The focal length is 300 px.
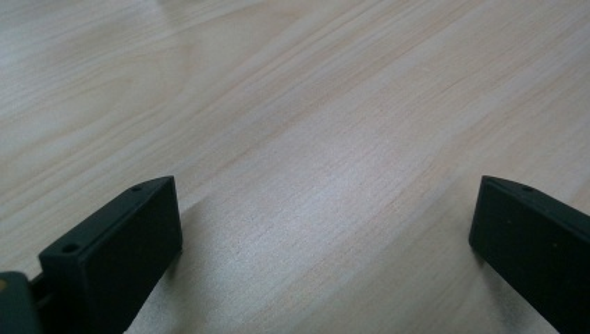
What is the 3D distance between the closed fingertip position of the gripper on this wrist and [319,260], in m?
0.027

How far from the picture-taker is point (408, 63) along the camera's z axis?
14.6cm

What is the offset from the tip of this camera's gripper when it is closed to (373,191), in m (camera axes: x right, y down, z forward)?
(0.020, 0.002, 0.001)

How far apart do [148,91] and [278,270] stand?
102 millimetres

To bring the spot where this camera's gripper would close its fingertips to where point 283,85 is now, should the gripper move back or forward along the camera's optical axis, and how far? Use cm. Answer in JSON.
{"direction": "forward", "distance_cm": 2.7}

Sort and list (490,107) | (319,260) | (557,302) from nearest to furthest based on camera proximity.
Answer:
1. (557,302)
2. (319,260)
3. (490,107)

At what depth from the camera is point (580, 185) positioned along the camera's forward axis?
0.115 m

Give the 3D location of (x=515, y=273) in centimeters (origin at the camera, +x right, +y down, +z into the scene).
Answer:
(5.6, 2.7, 7.5)

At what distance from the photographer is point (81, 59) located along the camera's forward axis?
152 mm

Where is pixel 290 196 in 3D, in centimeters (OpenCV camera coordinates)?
(-0.2, 1.1, 11.4)

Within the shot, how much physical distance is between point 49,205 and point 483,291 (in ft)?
0.515

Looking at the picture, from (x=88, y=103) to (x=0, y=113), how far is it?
3.7 cm

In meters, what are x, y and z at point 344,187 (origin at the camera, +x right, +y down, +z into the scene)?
(0.019, 0.008, 0.115)

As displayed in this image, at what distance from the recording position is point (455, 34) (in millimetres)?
156

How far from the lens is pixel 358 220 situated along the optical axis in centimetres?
10.9

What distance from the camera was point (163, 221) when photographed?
81 millimetres

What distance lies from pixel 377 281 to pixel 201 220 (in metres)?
0.065

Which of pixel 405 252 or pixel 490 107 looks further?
pixel 490 107

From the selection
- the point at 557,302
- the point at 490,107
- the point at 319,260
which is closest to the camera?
the point at 557,302

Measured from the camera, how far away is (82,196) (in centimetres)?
11.5

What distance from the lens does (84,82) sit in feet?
0.472

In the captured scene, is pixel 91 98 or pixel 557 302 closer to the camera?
pixel 557 302

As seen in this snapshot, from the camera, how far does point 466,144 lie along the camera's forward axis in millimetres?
124

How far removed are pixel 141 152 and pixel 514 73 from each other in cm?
17.3

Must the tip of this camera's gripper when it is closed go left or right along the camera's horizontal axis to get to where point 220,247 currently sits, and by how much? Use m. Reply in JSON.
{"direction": "left", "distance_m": 0.036}

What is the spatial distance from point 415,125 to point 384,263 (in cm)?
6.0

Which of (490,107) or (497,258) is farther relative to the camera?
(490,107)
